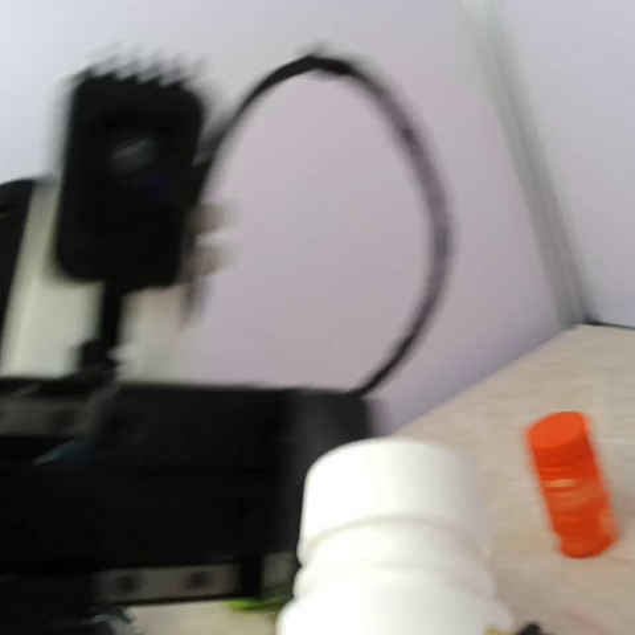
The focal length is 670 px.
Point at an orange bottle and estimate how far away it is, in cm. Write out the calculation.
Location: (574, 492)
Edge pixels: (543, 493), (601, 476)
Apparent size = sqrt((601 - 543)^2 + (493 - 476)^2) = 60 px
Actual size: about 4.6 cm
Distance from the camera = focal length * actual size / apparent size = 670 * 4.6 / 60 = 51.4 cm
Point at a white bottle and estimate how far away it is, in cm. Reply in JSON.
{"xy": [393, 549], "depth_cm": 8.5}
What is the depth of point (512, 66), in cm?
91.9
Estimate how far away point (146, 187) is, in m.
0.146
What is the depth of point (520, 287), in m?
0.994
